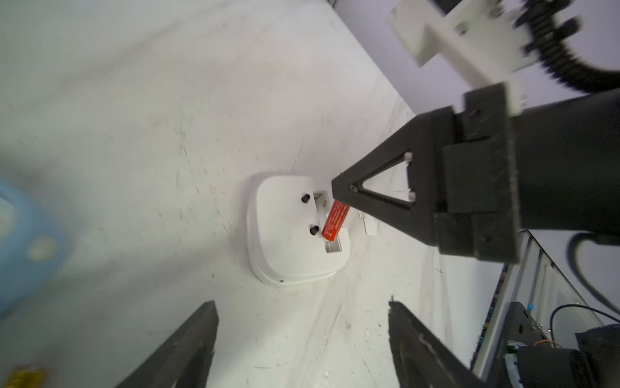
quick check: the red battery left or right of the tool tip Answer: right
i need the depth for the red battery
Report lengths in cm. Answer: 18.1
